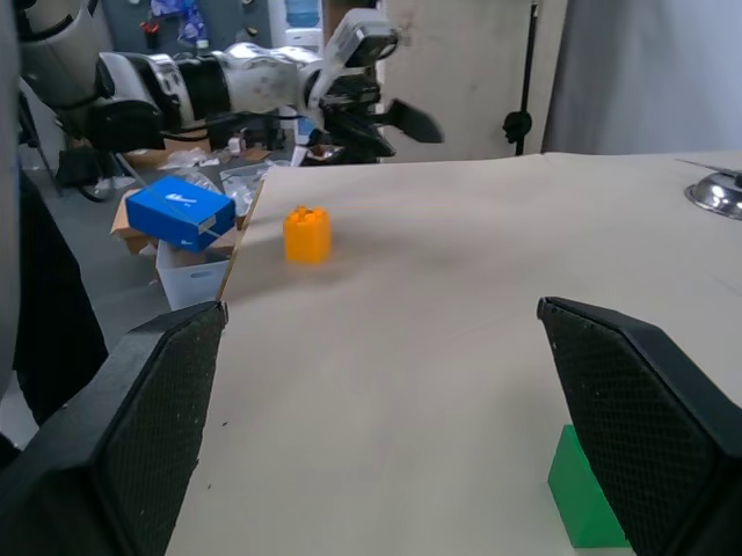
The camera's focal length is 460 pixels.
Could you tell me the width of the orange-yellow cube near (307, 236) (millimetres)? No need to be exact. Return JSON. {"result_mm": 40}
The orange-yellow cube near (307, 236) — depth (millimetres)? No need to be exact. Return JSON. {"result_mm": 382}
